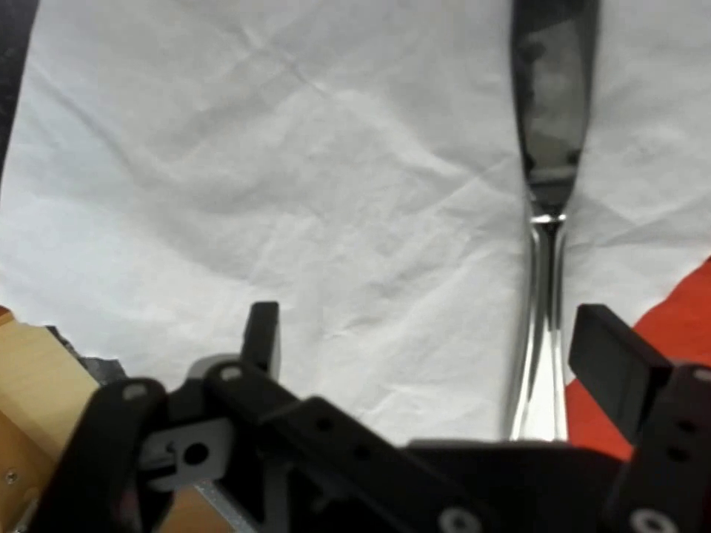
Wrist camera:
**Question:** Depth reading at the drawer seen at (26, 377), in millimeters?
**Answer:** Approximately 420 millimeters.

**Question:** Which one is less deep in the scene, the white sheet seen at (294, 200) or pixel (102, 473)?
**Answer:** Pixel (102, 473).

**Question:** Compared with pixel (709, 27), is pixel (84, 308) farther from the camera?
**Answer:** Yep.

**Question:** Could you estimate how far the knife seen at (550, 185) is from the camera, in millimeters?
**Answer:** Approximately 156 millimeters.

